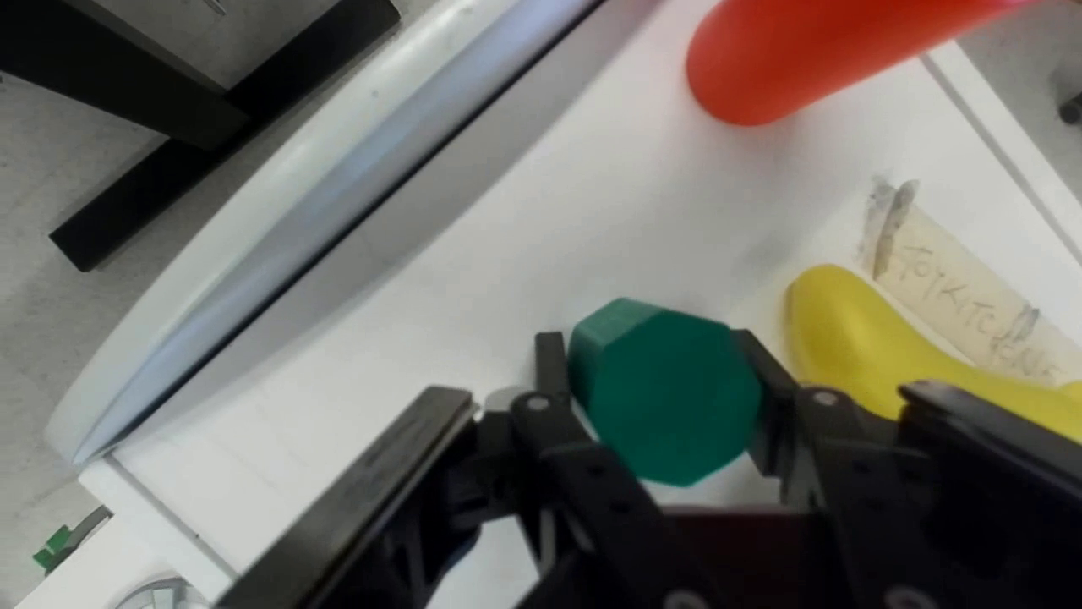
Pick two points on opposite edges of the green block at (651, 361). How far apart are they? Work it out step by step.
Real span ≈ 4.9 cm
Endpoints: (614, 299), (716, 471)
Span in pixels = √((716 - 614)² + (471 - 299)²) = 200 px
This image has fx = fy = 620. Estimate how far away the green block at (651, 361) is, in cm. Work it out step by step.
Distance = focal length · real span / span in pixels = 620 · 4.9 / 200 = 15.2 cm
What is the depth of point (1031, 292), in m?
0.18
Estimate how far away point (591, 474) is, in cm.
9.6
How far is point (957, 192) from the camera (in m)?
0.18
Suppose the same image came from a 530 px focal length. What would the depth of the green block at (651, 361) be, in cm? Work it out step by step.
Distance = focal length · real span / span in pixels = 530 · 4.9 / 200 = 13.0 cm
